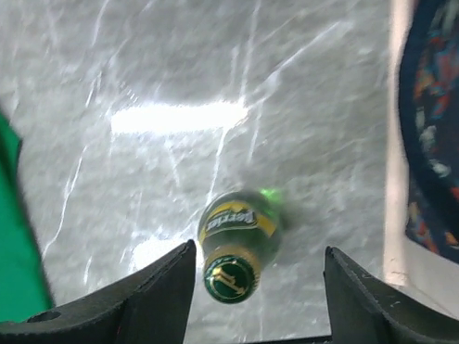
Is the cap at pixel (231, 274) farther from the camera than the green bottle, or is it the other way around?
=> the green bottle
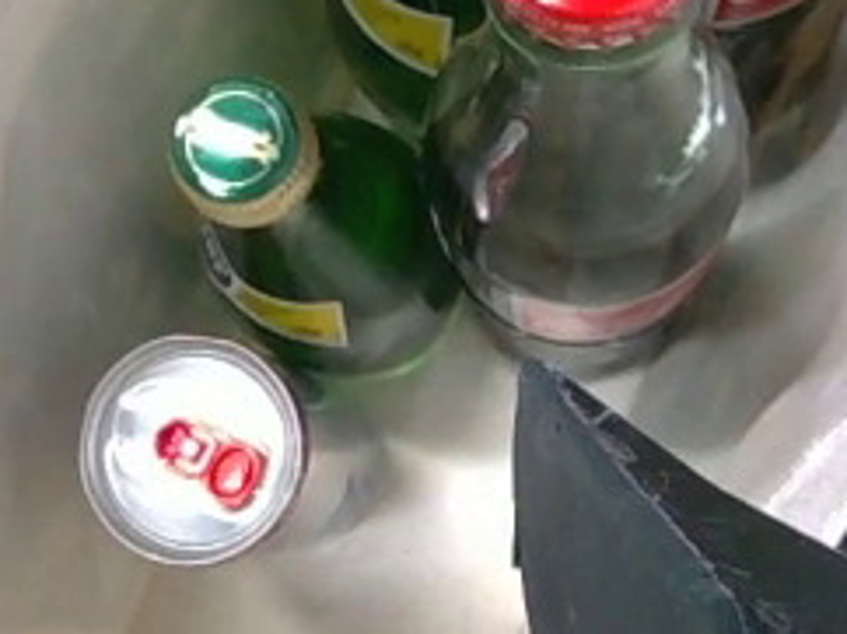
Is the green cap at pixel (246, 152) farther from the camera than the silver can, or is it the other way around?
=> the silver can
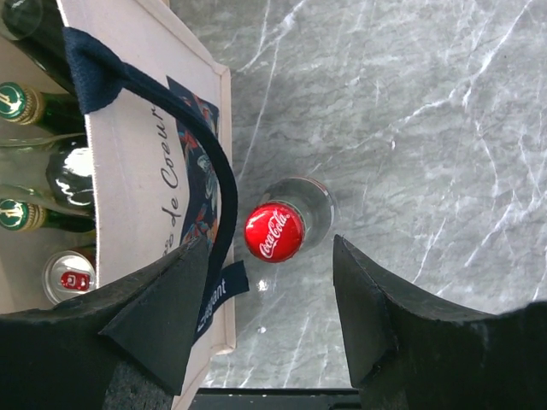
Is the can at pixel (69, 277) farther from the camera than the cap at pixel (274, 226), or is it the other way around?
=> the can
